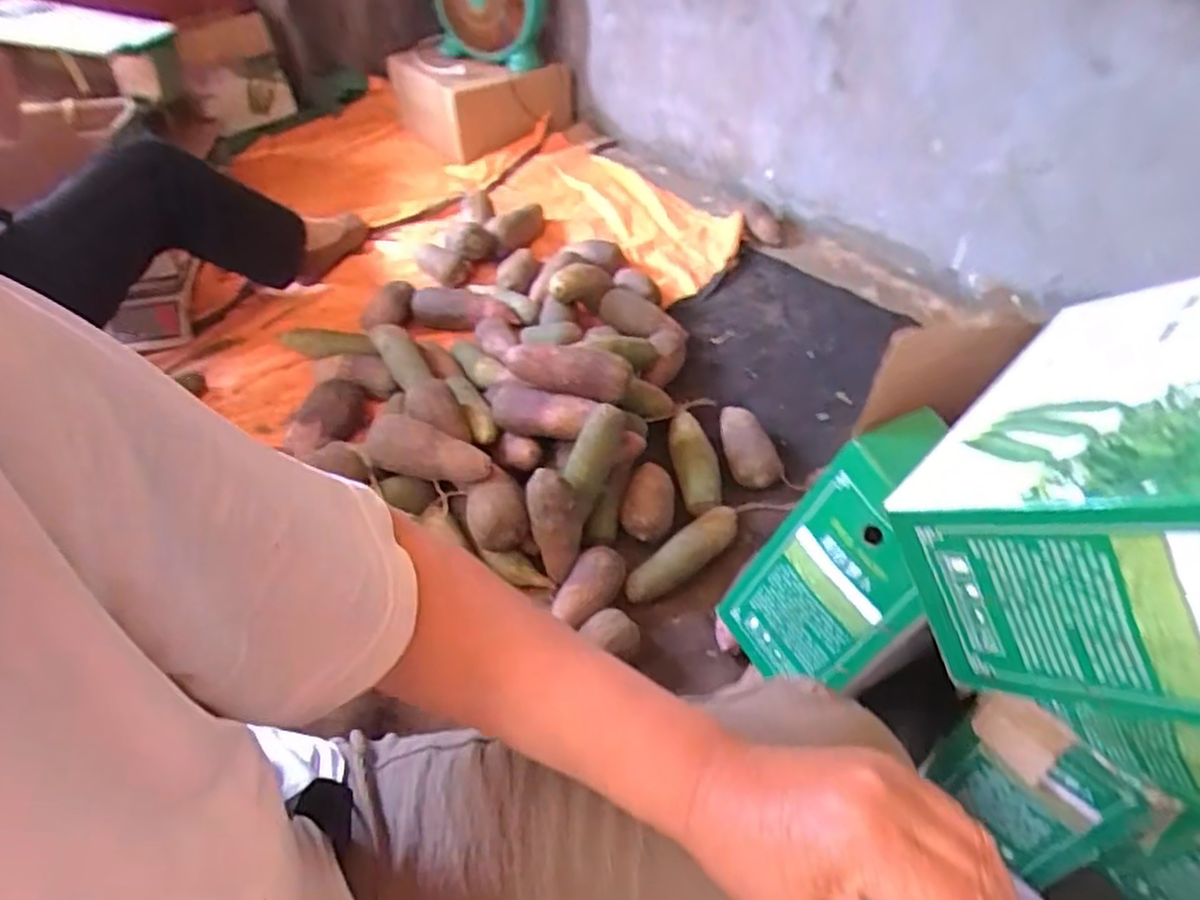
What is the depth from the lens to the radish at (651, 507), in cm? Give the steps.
Opposite edges: (647, 462), (648, 543)
Physical size parallel to the image plane ≈ 11.6 cm
Size in pixels = sqrt((648 - 647)^2 + (543 - 462)^2) = 81 px
Focal length ≈ 720 px
Distance from the camera = focal length * physical size / size in pixels = 720 * 11.6 / 81 = 103.1 cm
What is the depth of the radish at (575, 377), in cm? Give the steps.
Opposite edges: (504, 355), (630, 382)
Physical size parallel to the image plane ≈ 17.9 cm
Size in pixels = sqrt((630 - 504)^2 + (382 - 355)^2) = 129 px
Distance from the camera = focal length * physical size / size in pixels = 720 * 17.9 / 129 = 99.9 cm
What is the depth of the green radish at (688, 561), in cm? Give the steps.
Opposite edges: (628, 601), (737, 511)
Physical size parallel to the image plane ≈ 19.1 cm
Size in pixels = sqrt((737 - 628)^2 + (601 - 511)^2) = 141 px
Distance from the camera = focal length * physical size / size in pixels = 720 * 19.1 / 141 = 97.5 cm
